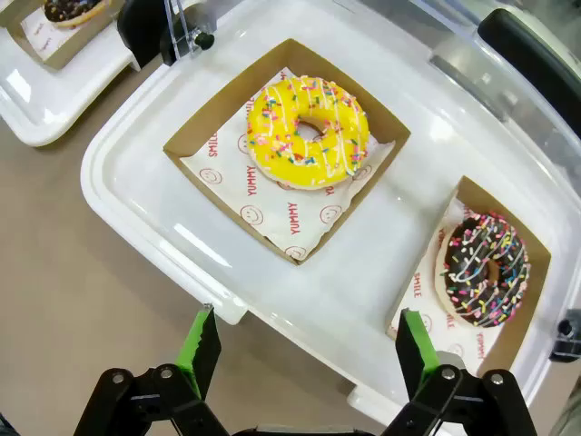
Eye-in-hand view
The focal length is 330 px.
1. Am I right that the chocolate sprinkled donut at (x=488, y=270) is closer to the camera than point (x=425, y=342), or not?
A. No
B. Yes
A
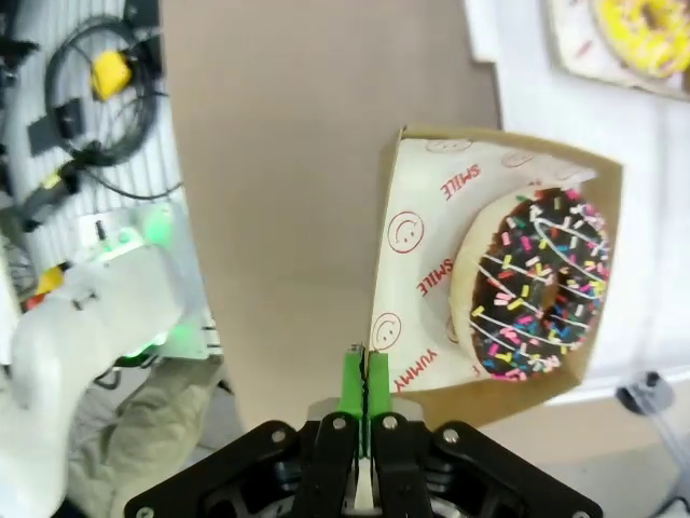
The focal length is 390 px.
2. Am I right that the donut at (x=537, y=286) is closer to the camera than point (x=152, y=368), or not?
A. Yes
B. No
A
